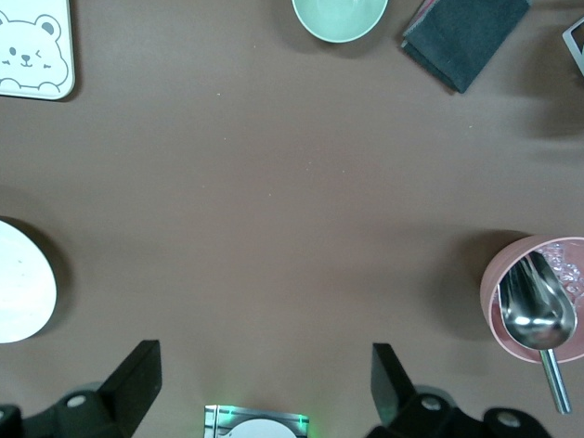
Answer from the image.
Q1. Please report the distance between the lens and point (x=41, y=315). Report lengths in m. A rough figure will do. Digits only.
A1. 0.59

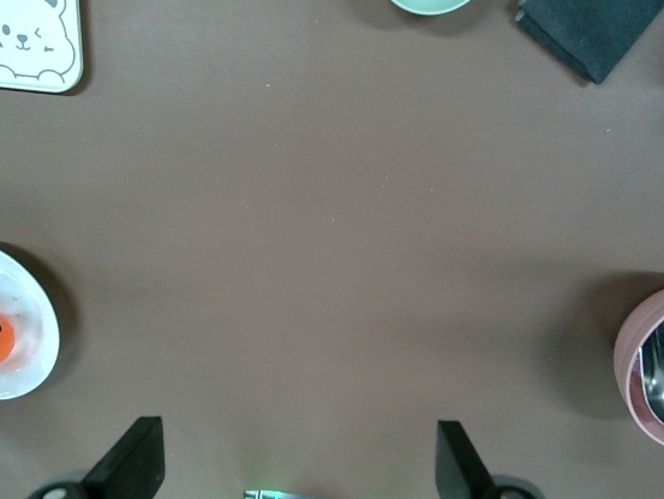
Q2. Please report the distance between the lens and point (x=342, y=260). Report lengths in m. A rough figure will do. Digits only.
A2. 0.56

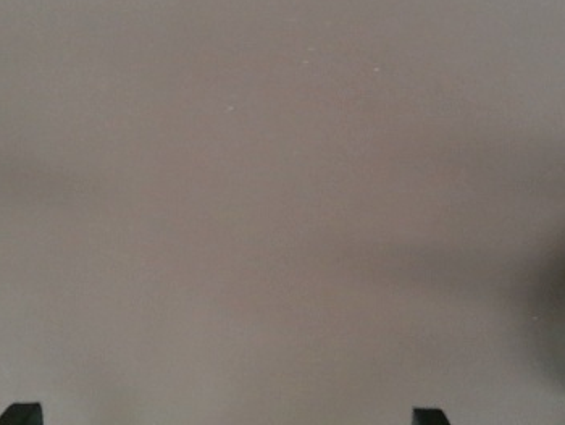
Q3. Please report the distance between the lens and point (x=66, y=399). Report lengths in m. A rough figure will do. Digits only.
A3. 0.61

